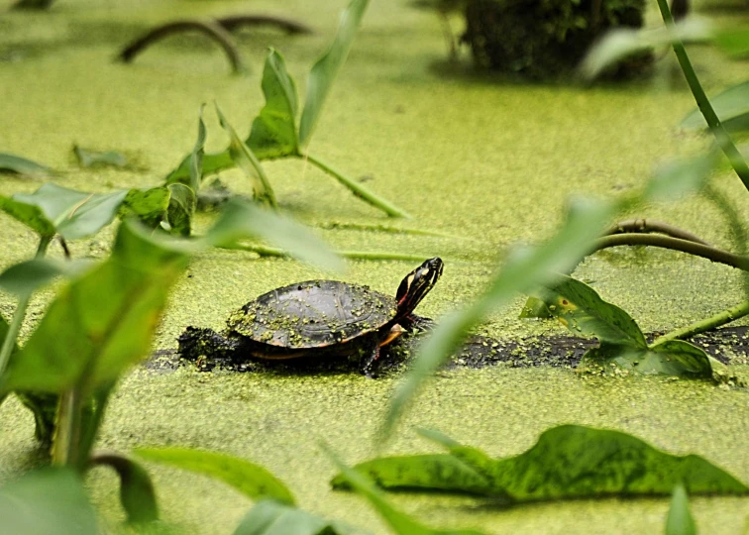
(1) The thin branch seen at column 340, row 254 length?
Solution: 19.1 cm
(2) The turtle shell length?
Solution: 13.1 cm
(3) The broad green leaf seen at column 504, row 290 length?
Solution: 16.8 cm
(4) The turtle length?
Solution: 21.1 cm
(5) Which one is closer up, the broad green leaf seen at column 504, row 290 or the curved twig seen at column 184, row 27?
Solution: The broad green leaf
